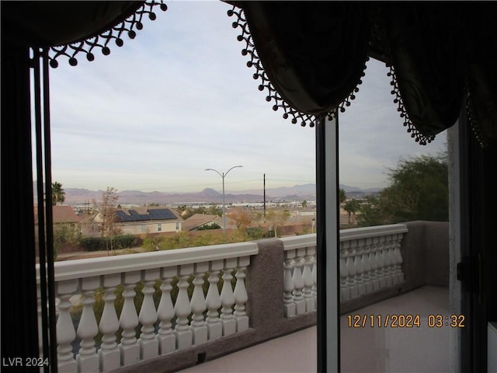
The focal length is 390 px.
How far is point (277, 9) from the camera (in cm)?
292.9
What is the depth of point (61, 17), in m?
2.357
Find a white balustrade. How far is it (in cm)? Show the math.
Pixel: (355, 266)
Endpoints: (283, 283), (398, 249)
Apparent span = √((398 − 283)² + (283 − 249)²) = 120 px
Physical span ≈ 140.0 cm
Depth = focal length × physical span ÷ apparent span = 390 × 140.0 ÷ 120 = 455.0 cm
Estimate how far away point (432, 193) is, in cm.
463.9
